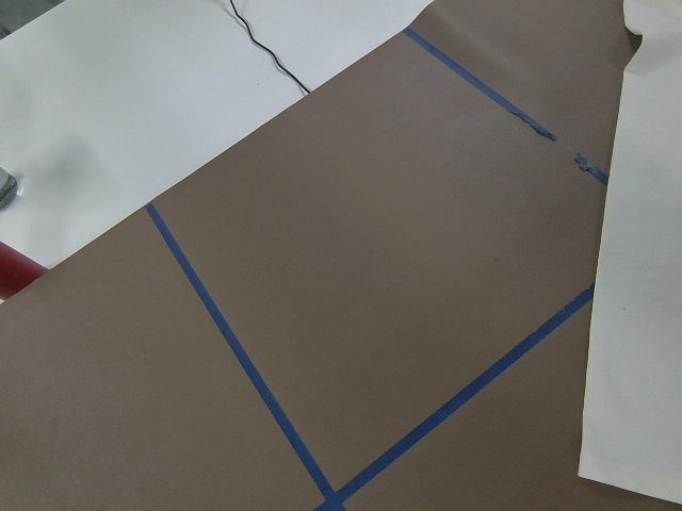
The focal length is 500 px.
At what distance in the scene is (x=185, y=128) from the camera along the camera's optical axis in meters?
0.792

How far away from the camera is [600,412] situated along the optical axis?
1.360 feet

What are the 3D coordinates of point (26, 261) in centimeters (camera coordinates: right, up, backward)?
(-39.9, -0.4, -62.5)

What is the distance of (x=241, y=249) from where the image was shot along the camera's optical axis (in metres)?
0.548

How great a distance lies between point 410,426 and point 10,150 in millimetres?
819

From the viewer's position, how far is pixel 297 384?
0.471 meters

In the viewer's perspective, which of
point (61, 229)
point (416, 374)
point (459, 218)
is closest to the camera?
point (416, 374)

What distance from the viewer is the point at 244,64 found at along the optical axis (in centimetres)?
83.2

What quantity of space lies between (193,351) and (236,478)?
0.432ft

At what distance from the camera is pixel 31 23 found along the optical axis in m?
0.994

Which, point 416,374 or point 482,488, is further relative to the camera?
point 416,374

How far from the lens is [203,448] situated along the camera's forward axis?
0.460 m

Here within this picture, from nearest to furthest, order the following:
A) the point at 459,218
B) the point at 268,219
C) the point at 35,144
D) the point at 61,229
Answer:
the point at 459,218 < the point at 268,219 < the point at 61,229 < the point at 35,144

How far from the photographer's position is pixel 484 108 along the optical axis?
57.3cm

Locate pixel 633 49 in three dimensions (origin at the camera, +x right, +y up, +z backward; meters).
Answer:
(0.339, 0.243, -0.572)

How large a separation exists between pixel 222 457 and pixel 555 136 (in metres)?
0.472

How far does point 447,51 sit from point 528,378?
16.15 inches

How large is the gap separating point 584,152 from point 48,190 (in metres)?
0.771

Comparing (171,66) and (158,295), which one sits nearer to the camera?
(158,295)

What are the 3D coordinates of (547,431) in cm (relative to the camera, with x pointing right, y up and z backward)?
(17.3, -14.6, -41.5)

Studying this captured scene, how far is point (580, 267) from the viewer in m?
0.471

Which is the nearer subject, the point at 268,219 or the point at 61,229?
the point at 268,219

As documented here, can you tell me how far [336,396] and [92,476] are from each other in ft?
0.801
